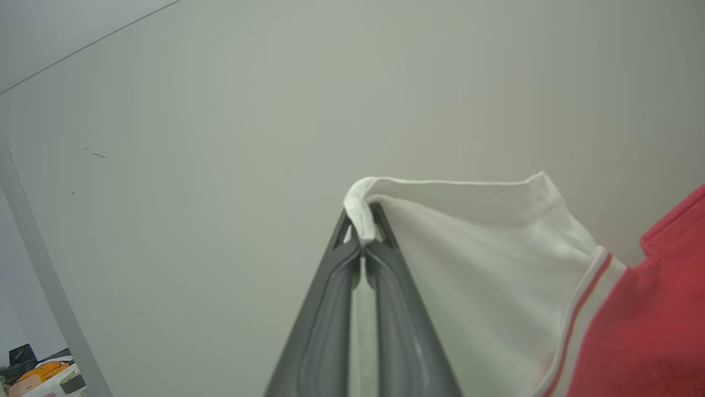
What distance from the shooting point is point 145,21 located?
0.387 metres

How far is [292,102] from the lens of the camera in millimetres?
372

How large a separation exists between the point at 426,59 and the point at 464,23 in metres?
0.077

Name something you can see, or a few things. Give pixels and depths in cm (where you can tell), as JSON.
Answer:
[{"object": "plain pale grey wall", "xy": [276, 110], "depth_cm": 37.4}, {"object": "white sleeve", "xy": [468, 248]}]

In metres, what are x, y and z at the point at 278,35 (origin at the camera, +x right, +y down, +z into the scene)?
(-0.104, -0.222, 0.378)

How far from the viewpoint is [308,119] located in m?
0.370

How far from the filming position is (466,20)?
1.202 ft

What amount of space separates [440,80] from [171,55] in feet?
1.289

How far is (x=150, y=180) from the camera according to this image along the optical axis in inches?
15.79

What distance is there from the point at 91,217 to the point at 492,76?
0.639 metres

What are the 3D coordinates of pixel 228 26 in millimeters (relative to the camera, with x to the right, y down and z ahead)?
(-179, -239, 384)

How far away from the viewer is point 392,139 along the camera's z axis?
1.192 feet

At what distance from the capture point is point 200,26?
0.385m

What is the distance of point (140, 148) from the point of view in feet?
1.314

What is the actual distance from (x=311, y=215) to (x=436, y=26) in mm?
315
